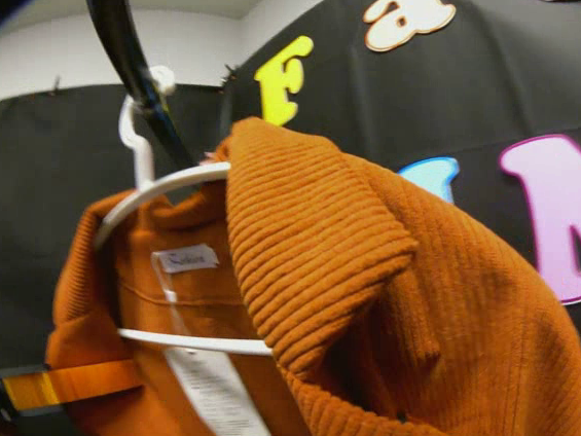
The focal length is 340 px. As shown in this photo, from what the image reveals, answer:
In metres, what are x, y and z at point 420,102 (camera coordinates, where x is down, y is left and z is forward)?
(-0.252, -0.221, 0.544)

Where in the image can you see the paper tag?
[217,395]

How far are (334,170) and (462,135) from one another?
482mm

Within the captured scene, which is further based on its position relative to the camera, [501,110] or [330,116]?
[330,116]

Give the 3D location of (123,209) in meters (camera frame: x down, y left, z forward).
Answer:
(-0.010, 0.106, 0.188)

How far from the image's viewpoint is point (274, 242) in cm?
8.7

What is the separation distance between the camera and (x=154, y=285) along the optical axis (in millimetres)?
188

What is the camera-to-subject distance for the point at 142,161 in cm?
17.2

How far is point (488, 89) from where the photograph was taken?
438 mm

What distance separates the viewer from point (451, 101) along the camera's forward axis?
0.494 metres

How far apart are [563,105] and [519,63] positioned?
4.61 inches

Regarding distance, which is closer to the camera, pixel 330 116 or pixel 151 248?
pixel 151 248

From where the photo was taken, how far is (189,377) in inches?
6.92

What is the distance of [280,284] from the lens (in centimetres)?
8.1

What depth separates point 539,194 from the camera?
1.218ft

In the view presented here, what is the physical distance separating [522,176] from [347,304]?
46.3 centimetres

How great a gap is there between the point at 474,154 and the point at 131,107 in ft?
1.567

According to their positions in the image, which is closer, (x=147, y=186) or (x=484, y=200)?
(x=147, y=186)
